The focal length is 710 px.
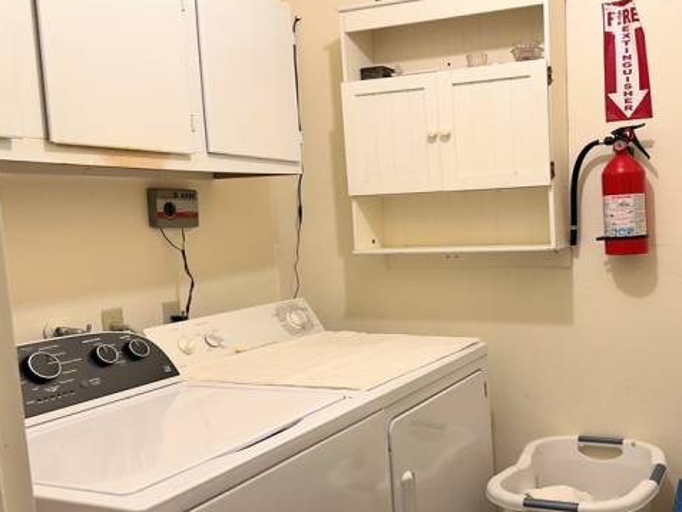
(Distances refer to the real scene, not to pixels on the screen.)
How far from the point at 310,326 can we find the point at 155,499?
158 cm

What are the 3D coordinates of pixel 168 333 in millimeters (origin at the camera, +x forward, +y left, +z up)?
(2174, 502, -229)

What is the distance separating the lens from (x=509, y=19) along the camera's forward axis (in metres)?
2.41

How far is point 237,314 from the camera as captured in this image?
243cm

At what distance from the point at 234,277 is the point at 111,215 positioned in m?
0.60

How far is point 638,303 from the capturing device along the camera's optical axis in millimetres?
2264

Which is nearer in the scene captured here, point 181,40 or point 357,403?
point 357,403

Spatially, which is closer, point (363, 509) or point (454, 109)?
point (363, 509)

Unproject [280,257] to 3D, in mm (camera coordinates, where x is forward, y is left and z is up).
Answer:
(2979, 243, -7)

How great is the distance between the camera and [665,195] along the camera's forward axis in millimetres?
2196

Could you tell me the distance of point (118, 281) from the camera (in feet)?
7.45

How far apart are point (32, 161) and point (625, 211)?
1.61m

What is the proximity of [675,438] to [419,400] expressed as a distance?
3.25 feet

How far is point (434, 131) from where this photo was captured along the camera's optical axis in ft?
7.67

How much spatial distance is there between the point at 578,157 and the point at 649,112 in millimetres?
262

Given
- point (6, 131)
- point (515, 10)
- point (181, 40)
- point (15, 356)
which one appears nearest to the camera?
point (15, 356)

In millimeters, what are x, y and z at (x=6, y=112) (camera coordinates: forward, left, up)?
(1575, 681, 293)

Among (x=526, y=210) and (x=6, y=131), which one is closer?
(x=6, y=131)

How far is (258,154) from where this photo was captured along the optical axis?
2.28 m

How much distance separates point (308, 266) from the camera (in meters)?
2.92

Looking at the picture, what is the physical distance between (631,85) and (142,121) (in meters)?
1.47

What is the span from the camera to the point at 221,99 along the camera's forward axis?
2131 mm

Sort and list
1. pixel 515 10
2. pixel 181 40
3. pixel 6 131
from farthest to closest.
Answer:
pixel 515 10
pixel 181 40
pixel 6 131
